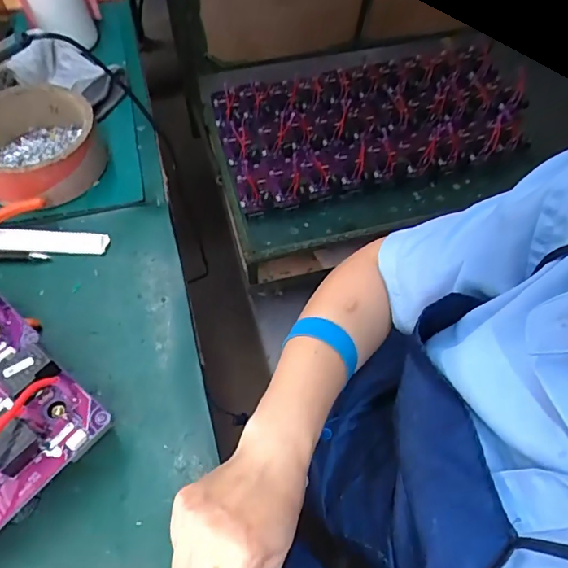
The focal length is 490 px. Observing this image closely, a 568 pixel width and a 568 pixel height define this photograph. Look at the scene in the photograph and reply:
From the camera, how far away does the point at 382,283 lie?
1.276 feet

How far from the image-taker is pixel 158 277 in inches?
17.21

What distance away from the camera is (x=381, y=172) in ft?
3.949

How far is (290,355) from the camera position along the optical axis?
1.159ft

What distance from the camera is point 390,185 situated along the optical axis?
3.991ft

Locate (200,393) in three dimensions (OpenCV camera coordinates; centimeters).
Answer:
(-6.5, 8.5, 38.1)

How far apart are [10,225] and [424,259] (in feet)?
1.229

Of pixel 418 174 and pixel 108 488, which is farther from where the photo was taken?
pixel 418 174

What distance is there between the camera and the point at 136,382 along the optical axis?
1.277ft

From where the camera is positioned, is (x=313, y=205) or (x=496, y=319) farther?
(x=313, y=205)

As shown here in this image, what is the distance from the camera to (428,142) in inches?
48.47

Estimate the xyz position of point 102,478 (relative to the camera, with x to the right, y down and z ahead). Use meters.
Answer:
(-0.129, 0.139, 0.349)

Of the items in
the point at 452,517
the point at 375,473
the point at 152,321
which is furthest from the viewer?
the point at 375,473

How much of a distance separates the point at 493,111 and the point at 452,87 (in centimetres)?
13.0

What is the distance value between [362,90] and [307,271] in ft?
1.814

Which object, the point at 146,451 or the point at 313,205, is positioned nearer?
the point at 146,451

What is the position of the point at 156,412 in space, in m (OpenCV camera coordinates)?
(-0.098, 0.099, 0.375)

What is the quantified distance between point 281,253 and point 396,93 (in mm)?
595

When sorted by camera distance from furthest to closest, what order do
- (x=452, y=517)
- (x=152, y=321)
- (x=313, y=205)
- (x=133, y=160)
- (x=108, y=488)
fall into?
(x=313, y=205), (x=133, y=160), (x=152, y=321), (x=108, y=488), (x=452, y=517)

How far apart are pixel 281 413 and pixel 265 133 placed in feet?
3.518

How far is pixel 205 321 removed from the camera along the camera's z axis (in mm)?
1162

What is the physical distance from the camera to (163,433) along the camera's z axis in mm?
367

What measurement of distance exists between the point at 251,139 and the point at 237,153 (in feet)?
0.221
